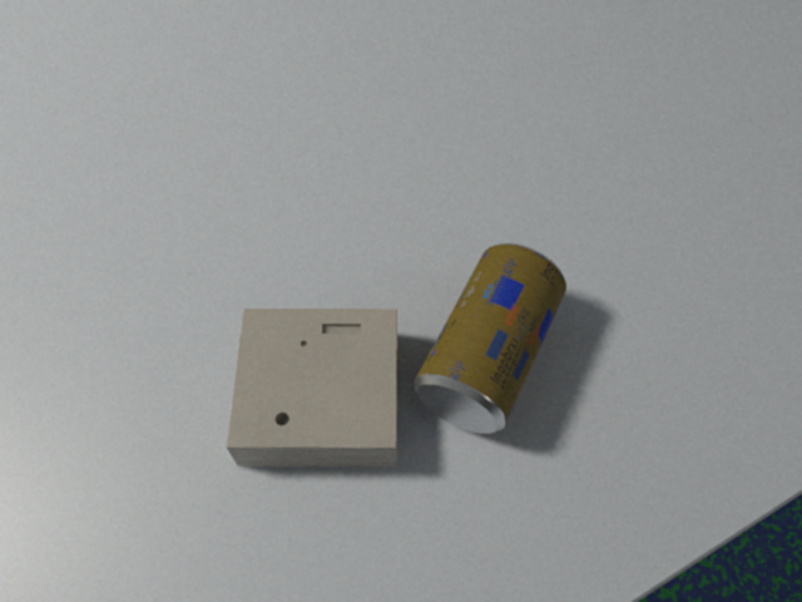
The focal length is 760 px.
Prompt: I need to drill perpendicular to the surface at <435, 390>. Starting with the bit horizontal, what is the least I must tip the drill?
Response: 1 degree.

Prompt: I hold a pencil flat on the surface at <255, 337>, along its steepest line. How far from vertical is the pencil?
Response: 90 degrees.

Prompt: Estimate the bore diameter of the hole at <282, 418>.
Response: 0.4in.

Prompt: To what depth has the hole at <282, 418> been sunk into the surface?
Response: 0.3in.

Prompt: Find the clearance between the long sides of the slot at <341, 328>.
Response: 0.3in.

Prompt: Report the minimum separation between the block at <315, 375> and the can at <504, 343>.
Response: 0.5in.

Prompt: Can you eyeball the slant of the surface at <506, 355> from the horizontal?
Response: 31 degrees.

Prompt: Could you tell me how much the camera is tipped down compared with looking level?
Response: 60 degrees.

